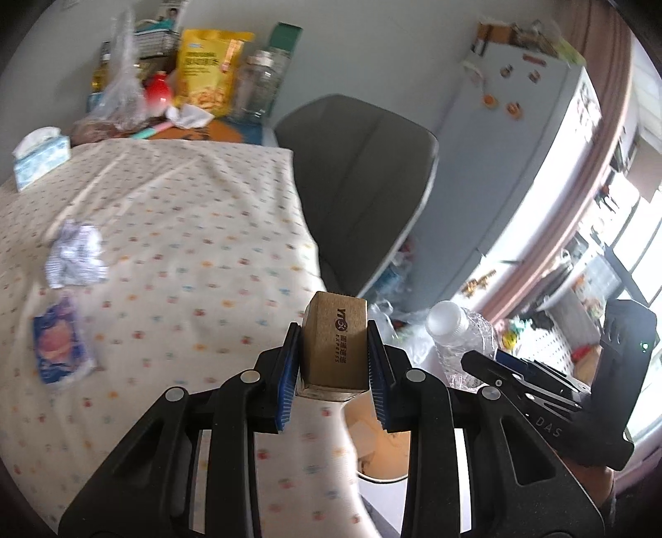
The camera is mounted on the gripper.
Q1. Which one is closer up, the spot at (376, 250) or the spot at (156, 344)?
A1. the spot at (156, 344)

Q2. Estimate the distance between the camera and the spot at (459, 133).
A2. around 33.8 inches

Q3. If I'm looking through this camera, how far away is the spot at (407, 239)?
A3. around 46.4 inches

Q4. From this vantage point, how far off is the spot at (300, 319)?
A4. around 8.5 inches

